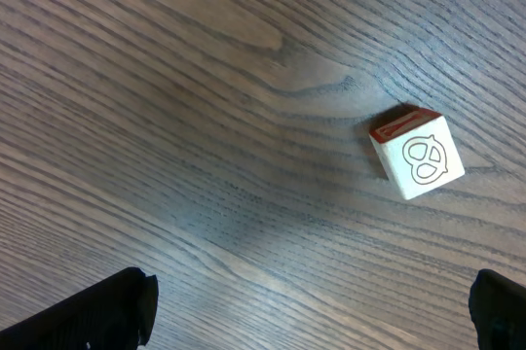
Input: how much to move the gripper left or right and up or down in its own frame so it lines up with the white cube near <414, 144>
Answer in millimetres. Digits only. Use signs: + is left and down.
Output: [-50, -24]
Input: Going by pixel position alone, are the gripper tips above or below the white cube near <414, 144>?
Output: below
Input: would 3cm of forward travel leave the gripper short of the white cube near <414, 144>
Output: yes
